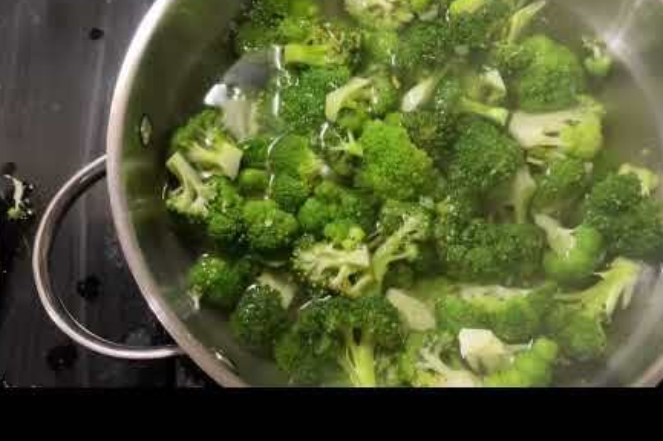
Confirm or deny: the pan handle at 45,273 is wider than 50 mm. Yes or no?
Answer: yes
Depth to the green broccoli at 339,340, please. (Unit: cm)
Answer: 45.4 cm, roughly.
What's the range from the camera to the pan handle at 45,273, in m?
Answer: 0.439 m, roughly.
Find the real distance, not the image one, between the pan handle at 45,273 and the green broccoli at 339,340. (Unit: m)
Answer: Straight line: 0.135 m.
